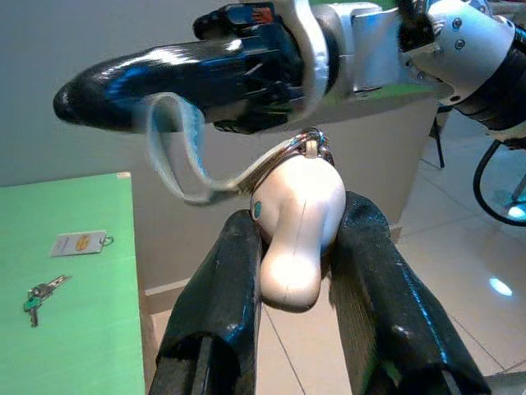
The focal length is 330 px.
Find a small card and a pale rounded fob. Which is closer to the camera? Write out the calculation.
Small card: pixel (79, 243), depth ≈ 54.2 cm
Pale rounded fob: pixel (298, 203), depth ≈ 7.8 cm
Depths: 7.8 < 54.2
Closer to the camera: pale rounded fob
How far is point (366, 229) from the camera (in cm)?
7.6
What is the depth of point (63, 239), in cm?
54.8
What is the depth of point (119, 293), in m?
0.474
